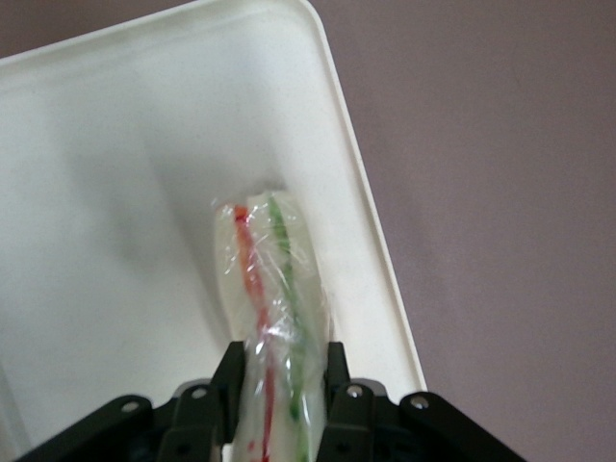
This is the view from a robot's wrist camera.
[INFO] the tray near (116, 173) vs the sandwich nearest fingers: sandwich
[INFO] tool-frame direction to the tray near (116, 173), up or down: up
